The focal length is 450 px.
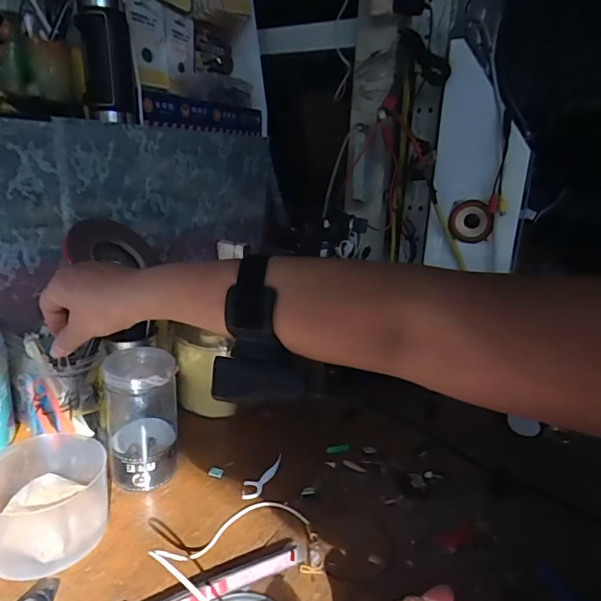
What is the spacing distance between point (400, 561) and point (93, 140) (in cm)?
60.1

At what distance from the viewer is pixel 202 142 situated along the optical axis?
0.774m

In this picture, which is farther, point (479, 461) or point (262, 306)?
point (479, 461)

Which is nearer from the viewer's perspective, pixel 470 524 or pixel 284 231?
pixel 470 524

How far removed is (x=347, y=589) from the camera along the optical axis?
1.133 feet

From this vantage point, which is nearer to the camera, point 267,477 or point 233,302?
point 233,302

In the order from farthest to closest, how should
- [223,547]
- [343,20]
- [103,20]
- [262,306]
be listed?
1. [343,20]
2. [103,20]
3. [223,547]
4. [262,306]

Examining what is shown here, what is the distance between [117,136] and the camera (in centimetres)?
62.9

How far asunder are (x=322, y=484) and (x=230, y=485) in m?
0.091

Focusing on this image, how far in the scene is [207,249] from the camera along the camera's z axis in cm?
80.8

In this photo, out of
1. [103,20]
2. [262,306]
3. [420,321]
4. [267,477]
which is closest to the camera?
[420,321]

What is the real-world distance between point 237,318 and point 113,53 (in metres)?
0.498

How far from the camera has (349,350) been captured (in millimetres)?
303

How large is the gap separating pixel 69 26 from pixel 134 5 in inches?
5.33

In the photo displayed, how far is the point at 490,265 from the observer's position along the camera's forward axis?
817mm

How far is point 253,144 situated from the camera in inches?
34.80

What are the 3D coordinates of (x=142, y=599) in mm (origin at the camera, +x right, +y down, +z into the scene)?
(-115, 217, 329)

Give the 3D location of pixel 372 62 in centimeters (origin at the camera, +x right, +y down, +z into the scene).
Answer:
(12.9, -42.8, 81.4)

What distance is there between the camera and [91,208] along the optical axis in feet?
2.012

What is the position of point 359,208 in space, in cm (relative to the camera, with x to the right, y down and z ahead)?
(11.4, -17.6, 86.8)

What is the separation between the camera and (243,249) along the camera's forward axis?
0.527 metres

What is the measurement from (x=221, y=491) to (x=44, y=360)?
20.5 centimetres

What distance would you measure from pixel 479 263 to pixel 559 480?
45.7cm
